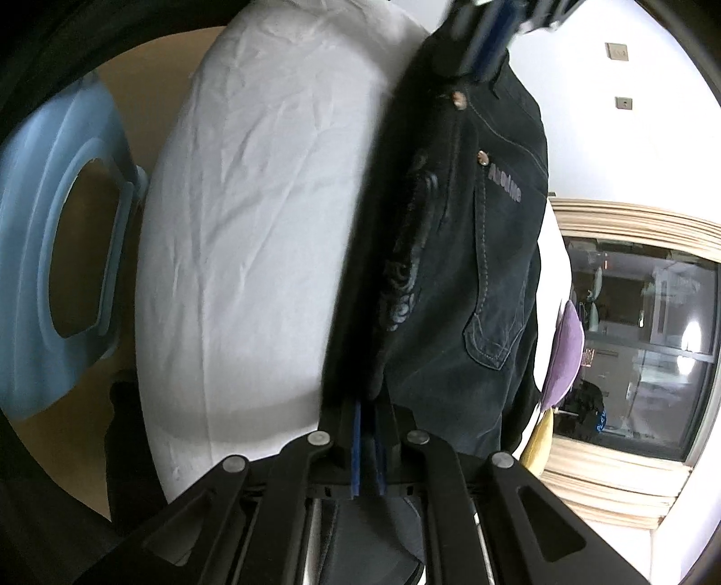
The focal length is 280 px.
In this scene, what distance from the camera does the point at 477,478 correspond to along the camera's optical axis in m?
0.066

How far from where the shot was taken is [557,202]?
197.4cm

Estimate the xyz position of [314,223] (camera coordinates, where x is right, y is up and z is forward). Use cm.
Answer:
(-1.8, 3.1, 9.5)

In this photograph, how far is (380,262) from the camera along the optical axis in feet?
0.367

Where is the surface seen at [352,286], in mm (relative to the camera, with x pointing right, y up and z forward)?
(-5, 10, 109)

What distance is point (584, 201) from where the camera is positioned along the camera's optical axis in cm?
176.5

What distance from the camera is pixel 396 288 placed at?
106 mm

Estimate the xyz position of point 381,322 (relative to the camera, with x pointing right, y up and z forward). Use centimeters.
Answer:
(0.7, -0.4, 10.8)

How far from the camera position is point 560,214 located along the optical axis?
1.974 m

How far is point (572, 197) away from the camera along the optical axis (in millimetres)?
1818

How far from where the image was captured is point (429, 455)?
0.227ft

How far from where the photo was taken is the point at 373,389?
0.109 meters

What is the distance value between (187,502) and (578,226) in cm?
277.3
